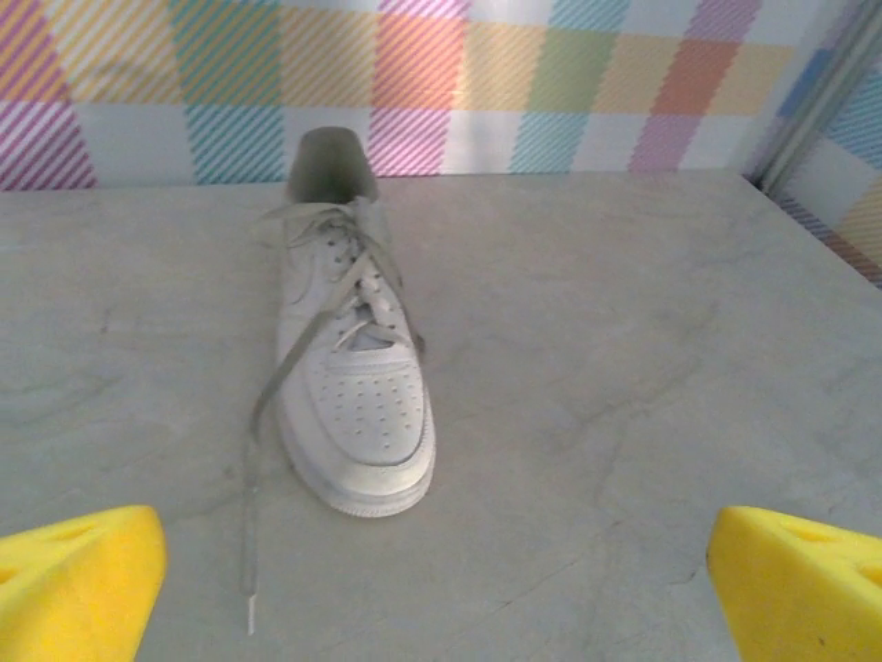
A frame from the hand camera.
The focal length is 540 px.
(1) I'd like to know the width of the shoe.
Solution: ~3.5 inches
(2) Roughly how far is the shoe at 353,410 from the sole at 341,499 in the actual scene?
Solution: ~2.1 inches
